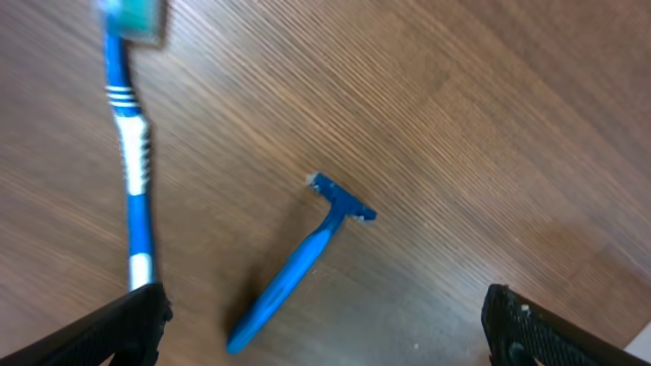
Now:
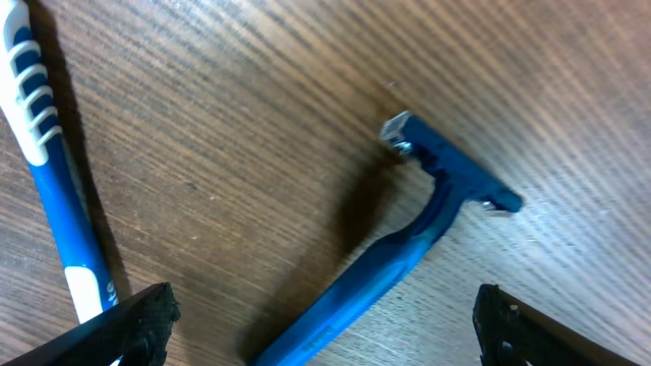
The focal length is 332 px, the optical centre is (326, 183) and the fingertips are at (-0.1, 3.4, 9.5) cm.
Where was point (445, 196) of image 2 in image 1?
[335, 210]
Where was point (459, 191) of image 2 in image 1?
[342, 208]
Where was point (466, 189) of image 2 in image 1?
[346, 207]
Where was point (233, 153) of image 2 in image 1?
[231, 192]
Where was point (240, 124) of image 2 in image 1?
[236, 178]
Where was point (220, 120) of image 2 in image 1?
[225, 176]
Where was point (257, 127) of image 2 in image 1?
[244, 180]
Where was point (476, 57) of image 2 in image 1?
[347, 146]
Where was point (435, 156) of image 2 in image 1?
[331, 191]
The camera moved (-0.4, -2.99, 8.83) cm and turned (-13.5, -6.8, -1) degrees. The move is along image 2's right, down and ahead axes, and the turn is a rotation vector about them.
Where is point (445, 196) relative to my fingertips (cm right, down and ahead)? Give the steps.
In image 1: (335, 210)
Lens distortion: small
Without the rotation = (335, 210) rotated by (13.5, 6.8, 1) degrees = (375, 132)
Parallax in x = 375 - 445 = -70 px
Pixels from centre = 375 - 326 = 49 px
Depth = (focal length · move right - pixels from centre · move ahead) / parallax = (332 · (-0.4) - 49 · 8.83) / (-70) = (-132.8 - 432.67) / (-70) = -565.47 / (-70) = 8.1 cm
Right of the camera = (x - centre x) · depth / focal length = (445 - 326) · 8.1 / 332 = 2.9 cm
Down from the camera = (y - centre y) · depth / focal length = (196 - 183) · 8.1 / 332 = 0.3 cm
Offset = (right, down, depth) - fingertips = (2.9, 0.3, 8.1) - (-0.1, 3.4, 9.5) = (3.0, -3.1, -1.4) cm
Between the fingers? no
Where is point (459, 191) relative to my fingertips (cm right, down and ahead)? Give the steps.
In image 1: (342, 208)
Lens distortion: small
Without the rotation = (342, 208) rotated by (13.5, 6.8, 1) degrees = (383, 130)
Parallax in x = 383 - 459 = -76 px
Pixels from centre = 383 - 326 = 57 px
Depth = (focal length · move right - pixels from centre · move ahead) / parallax = (332 · (-0.4) - 57 · 8.83) / (-76) = (-132.8 - 503.31) / (-76) = -636.11 / (-76) = 8.4 cm
Right of the camera = (x - centre x) · depth / focal length = (459 - 326) · 8.4 / 332 = 3.4 cm
Down from the camera = (y - centre y) · depth / focal length = (191 - 183) · 8.4 / 332 = 0.2 cm
Offset = (right, down, depth) - fingertips = (3.4, 0.2, 8.4) - (-0.1, 3.4, 9.5) = (3.5, -3.2, -1.1) cm
Between the fingers? no
